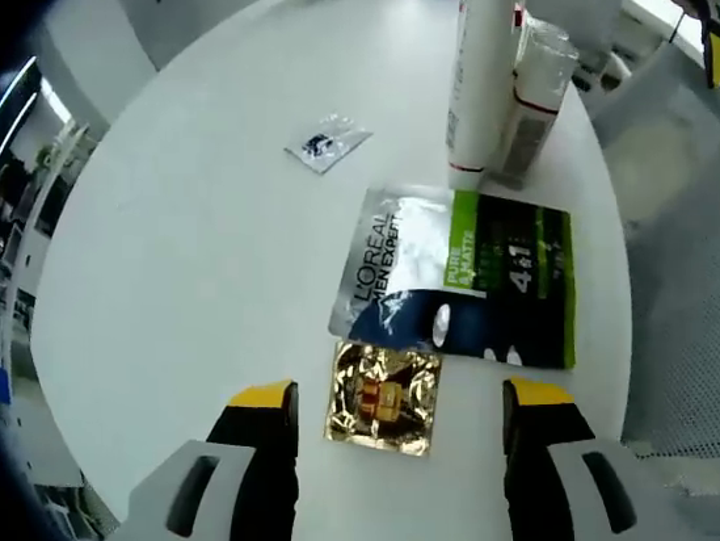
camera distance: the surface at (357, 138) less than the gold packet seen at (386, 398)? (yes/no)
No.
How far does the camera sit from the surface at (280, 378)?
Approx. 168 millimeters.
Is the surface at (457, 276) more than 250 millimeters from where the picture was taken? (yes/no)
No.
